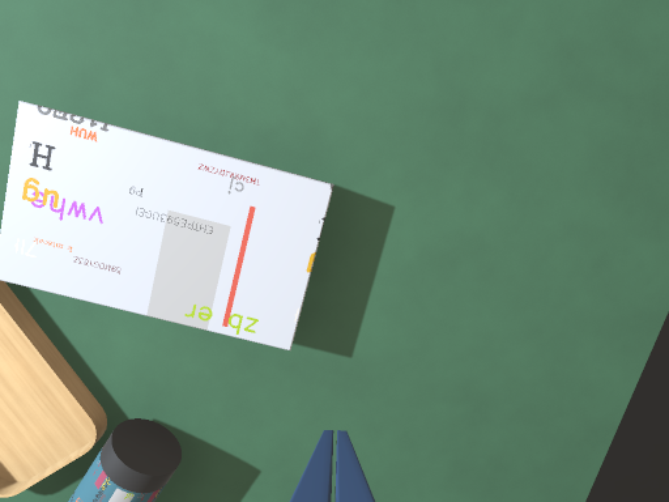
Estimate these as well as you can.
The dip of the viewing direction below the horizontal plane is 80 deg.
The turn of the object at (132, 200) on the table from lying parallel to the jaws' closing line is 13 deg.
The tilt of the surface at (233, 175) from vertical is 90 deg.
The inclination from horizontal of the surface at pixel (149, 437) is 90 deg.
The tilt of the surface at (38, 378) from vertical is 90 deg.
